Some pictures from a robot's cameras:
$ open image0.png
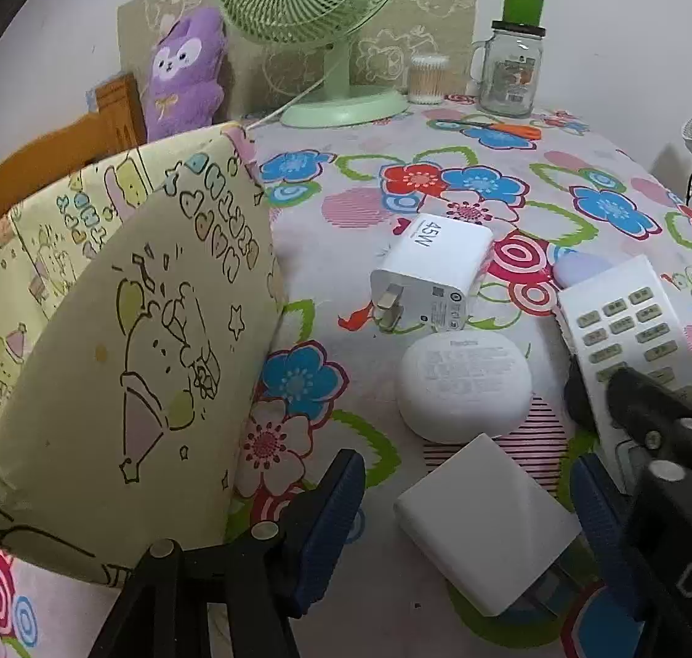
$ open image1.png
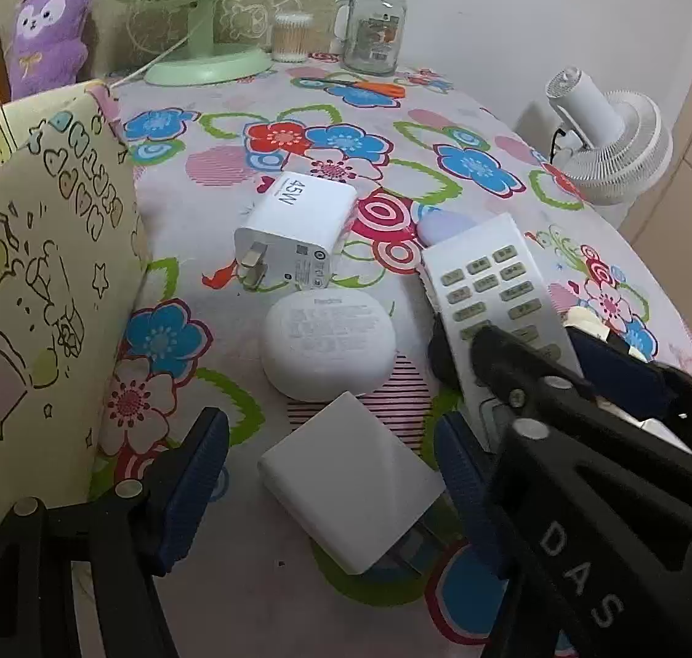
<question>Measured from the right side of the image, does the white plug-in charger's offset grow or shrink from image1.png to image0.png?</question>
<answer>shrink</answer>
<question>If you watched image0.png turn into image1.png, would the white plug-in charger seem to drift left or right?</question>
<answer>left</answer>
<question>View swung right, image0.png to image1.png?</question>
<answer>yes</answer>
